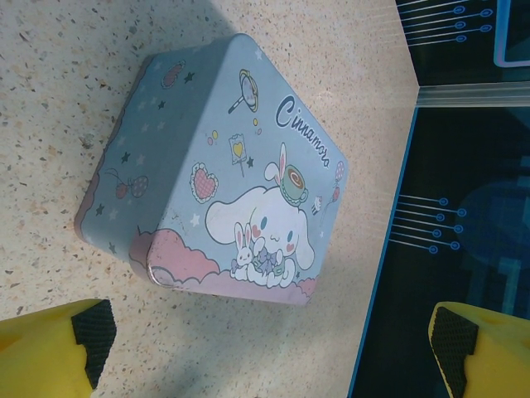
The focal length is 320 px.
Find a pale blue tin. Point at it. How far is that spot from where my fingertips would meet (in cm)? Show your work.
Where the fingertips would meet: at (269, 317), depth: about 9.3 cm
Pale blue tin: at (240, 174), depth: about 17.2 cm
Forward = object depth - fingertip depth = 17.2 - 9.3 = 7.9 cm
Right of the fingertips: about -1.4 cm
Down from the fingertips: about -4.7 cm
Straight-line distance = sqrt(forward^2 + right^2 + down^2) = sqrt(7.9^2 + (-1.4)^2 + (-4.7)^2) = 9.3 cm
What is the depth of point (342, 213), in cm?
48.7
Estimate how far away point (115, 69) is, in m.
0.185
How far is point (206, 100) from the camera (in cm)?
14.8
